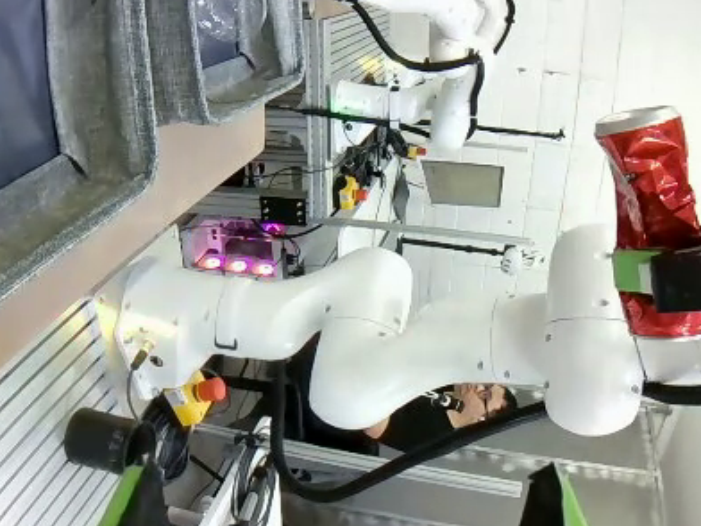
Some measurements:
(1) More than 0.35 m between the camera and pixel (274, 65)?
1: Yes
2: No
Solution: 1
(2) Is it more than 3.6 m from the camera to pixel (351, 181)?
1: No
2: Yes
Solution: 1
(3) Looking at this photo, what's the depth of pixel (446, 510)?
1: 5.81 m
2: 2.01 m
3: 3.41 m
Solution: 3
